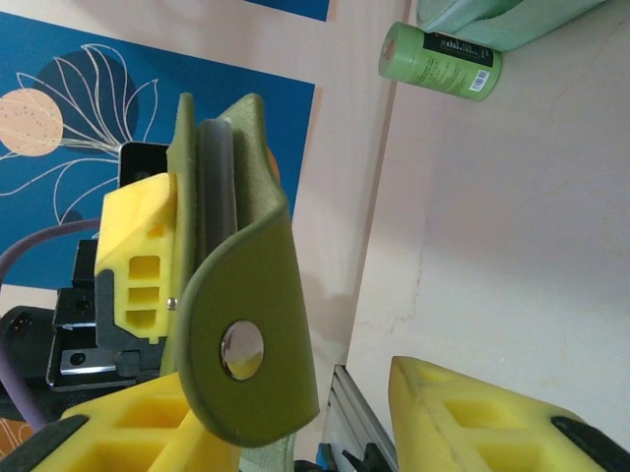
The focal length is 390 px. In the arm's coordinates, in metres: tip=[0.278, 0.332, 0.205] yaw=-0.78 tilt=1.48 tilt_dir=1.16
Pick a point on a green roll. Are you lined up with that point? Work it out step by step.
Green roll: pixel (440, 61)
Spot straight below the gripper: right of the picture
Gap right in the picture ≈ -0.032 m
Gap up in the picture ≈ 0.318 m
Picture right, in the arm's axes = (cos(yaw), sin(yaw)) = (cos(-0.78), sin(-0.78)) = (0.711, -0.703)
Picture up, in the arm's axes = (-sin(yaw), cos(yaw)) = (0.703, 0.711)
Move = gap right × picture right + gap up × picture up = -0.032 × (0.711, -0.703) + 0.318 × (0.703, 0.711) = (0.201, 0.249) m
New position = tip + move = (0.278, 0.332) + (0.201, 0.249) = (0.479, 0.581) m
Distance to move = √(0.201² + 0.249²) = 0.320 m
Lined up (within 0.02 m)? 0.320 ≥ 0.02, so no
